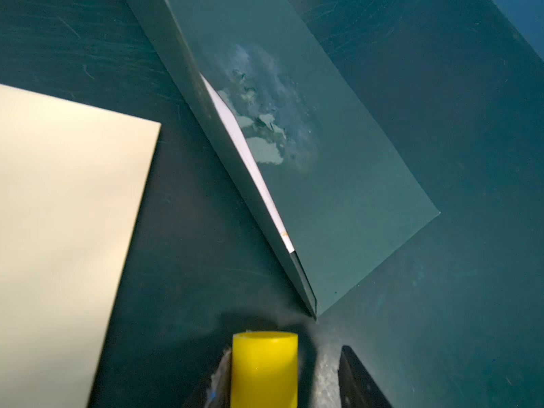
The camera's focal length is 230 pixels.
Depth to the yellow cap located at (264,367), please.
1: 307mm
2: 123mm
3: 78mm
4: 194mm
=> 3: 78mm
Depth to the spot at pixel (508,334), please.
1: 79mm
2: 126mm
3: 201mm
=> 2: 126mm
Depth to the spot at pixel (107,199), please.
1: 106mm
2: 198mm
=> 1: 106mm
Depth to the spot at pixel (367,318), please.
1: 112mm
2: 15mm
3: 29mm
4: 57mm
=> 1: 112mm
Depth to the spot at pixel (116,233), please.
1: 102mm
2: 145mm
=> 1: 102mm
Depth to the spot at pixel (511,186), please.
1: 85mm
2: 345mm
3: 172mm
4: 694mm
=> 3: 172mm
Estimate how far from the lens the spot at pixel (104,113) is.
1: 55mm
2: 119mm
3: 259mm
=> 2: 119mm
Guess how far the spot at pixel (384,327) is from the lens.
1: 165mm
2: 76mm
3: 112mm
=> 3: 112mm
